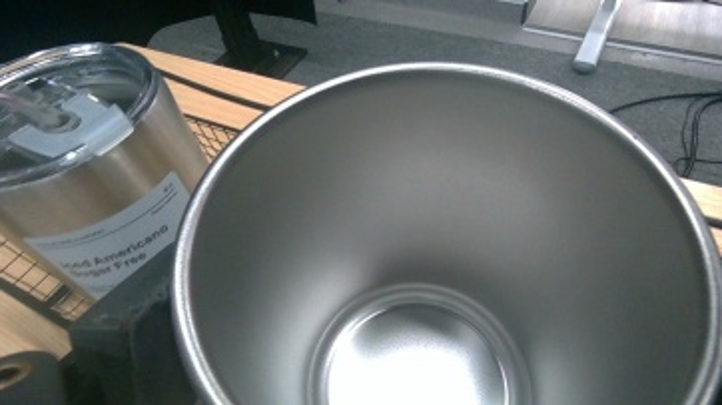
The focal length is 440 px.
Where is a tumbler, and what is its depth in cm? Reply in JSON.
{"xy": [76, 172], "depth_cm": 15.0}
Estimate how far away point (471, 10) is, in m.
1.656
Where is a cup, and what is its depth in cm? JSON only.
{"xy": [445, 274], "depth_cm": 11.1}
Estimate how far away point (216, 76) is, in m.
0.462
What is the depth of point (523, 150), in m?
0.089
